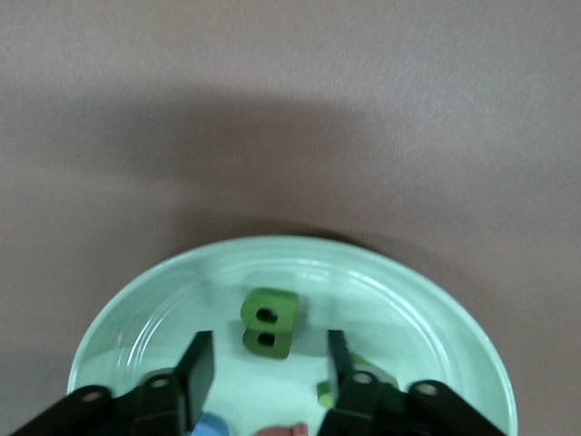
Query: how do i move the hand so it points straight at the green plate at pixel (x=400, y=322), left/right and up/down
Answer in m. Number only. Positive means left and up.
Result: [-0.060, +0.014]
